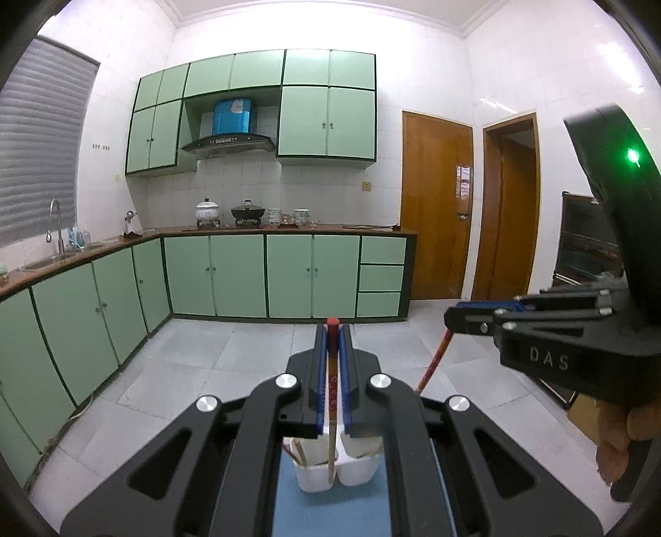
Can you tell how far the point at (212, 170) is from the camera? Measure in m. 2.2m.
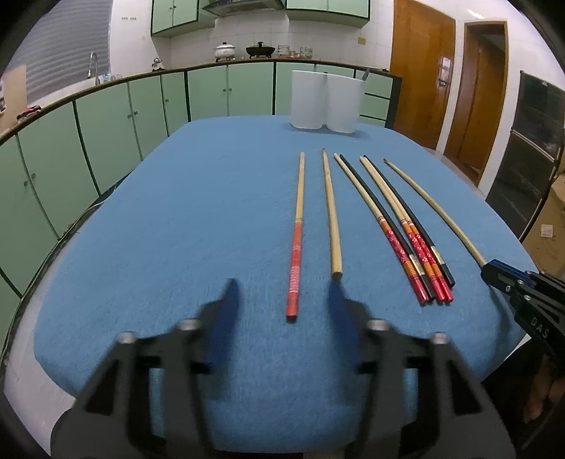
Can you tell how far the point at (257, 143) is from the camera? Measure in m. 0.3m.
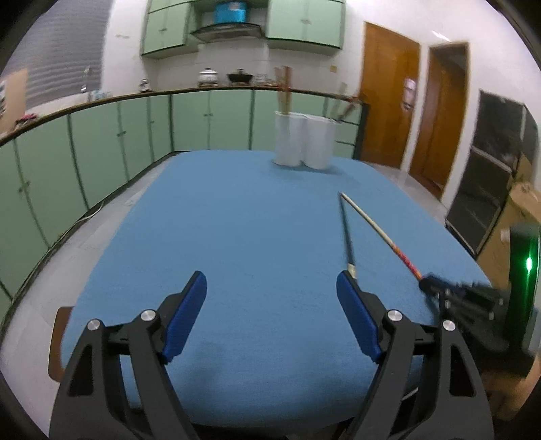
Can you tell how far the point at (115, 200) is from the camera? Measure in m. 1.2m.
